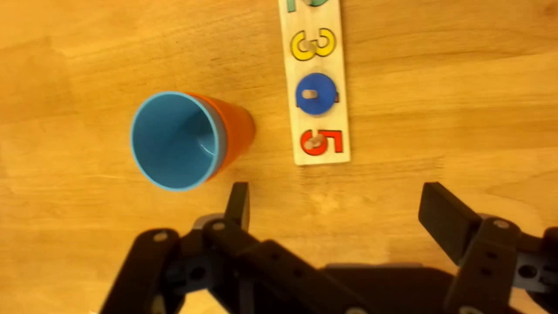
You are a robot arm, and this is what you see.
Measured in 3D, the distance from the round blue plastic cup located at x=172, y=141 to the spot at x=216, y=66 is 9.5 cm.
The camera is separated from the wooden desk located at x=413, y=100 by 28.8 cm.
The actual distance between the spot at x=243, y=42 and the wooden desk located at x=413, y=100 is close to 17.4 cm.
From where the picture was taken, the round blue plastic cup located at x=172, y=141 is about 29.8 cm away.
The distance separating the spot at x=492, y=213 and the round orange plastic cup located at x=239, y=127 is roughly 24.1 cm.
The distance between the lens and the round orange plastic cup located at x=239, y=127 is 28.8 cm.
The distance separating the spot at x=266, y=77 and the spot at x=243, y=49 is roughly 3.7 cm.
